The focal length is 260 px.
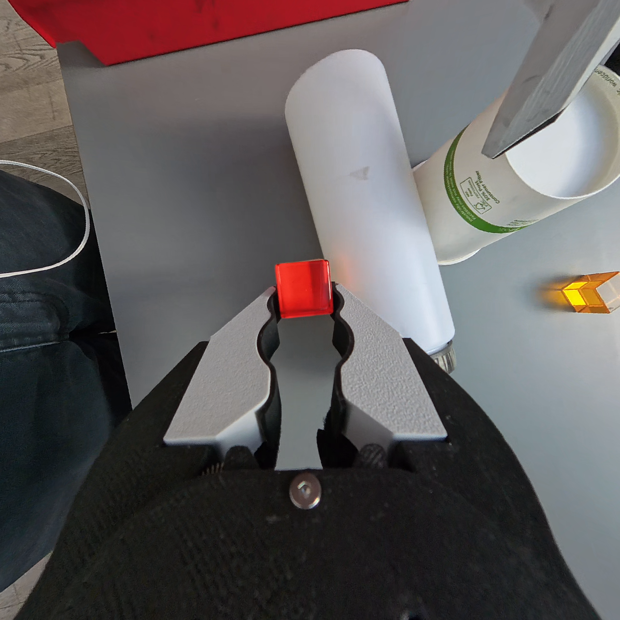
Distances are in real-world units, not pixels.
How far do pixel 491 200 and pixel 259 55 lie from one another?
224 millimetres

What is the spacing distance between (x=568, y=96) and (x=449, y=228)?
95 mm

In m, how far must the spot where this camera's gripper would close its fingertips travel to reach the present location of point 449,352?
0.099

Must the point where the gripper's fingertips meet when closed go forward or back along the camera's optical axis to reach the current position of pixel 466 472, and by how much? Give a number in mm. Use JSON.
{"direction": "back", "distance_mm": 97}

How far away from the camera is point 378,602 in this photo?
3.8 centimetres

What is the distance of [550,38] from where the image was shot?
7.4 centimetres

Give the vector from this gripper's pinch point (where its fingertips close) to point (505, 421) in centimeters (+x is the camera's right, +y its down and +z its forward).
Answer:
(17.4, 11.1, 7.5)

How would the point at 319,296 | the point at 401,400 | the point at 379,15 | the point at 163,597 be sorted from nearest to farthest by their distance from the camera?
1. the point at 163,597
2. the point at 401,400
3. the point at 319,296
4. the point at 379,15

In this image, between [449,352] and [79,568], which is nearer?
[79,568]

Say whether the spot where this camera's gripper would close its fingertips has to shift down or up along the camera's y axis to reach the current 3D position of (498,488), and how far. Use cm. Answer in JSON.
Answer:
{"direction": "down", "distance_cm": 5.0}

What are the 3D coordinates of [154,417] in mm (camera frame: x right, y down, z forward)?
(-41, 28, 68)

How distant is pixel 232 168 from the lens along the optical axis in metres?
0.221

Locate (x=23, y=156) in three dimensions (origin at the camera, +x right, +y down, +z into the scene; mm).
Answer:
(-1034, -554, 937)

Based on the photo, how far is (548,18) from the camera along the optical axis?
72 mm

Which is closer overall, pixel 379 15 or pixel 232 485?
pixel 232 485

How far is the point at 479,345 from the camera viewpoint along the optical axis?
227 millimetres

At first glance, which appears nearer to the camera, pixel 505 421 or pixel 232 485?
pixel 232 485

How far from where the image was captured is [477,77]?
0.729 feet

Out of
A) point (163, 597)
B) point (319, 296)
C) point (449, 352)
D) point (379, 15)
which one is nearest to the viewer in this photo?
point (163, 597)

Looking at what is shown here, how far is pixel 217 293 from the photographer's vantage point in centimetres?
22.3

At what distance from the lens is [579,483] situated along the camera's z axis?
0.230 meters

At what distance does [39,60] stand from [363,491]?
1610 mm

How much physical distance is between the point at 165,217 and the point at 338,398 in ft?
0.729

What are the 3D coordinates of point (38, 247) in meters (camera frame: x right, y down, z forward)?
(-0.210, -0.048, 0.202)

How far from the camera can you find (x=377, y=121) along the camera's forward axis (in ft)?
0.501

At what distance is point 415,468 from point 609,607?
37.7 centimetres

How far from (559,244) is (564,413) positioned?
0.148 metres
